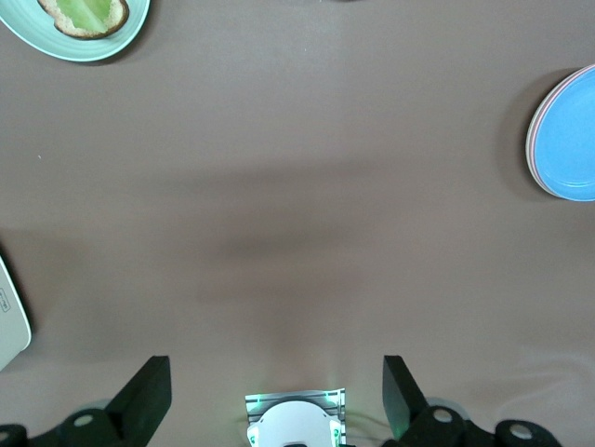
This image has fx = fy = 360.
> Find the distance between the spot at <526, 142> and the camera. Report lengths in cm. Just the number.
53.3
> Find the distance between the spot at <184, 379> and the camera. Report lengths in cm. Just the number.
66.6
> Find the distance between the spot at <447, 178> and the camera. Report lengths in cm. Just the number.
55.8
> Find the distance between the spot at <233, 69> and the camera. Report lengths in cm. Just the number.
48.5
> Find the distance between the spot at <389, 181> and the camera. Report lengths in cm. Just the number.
55.4
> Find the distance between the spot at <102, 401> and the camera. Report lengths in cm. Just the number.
67.1
